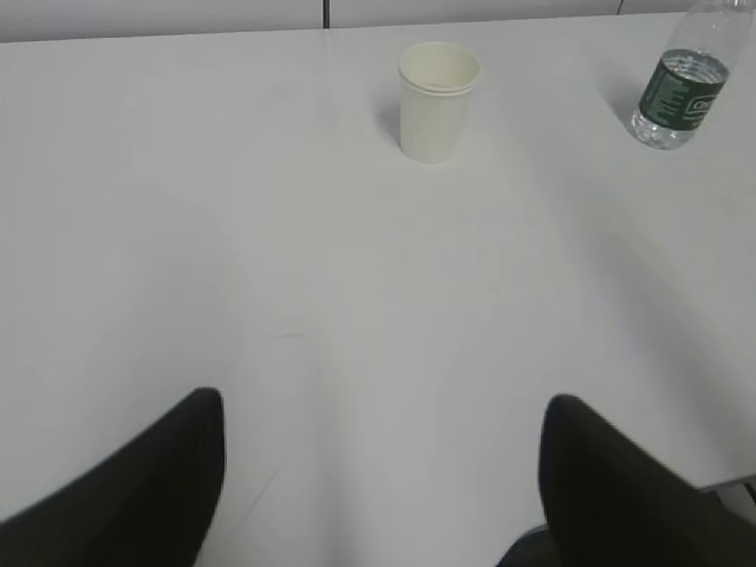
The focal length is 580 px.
How broad is the paper cup near (440, 71)?
a: 3.3 inches
b: 7.0 inches
c: 4.8 inches
d: 2.2 inches

d

Report the longest visible dimension of the paper cup near (440, 71).
a: 1.4 inches
b: 0.8 inches
c: 2.3 inches
d: 4.0 inches

d

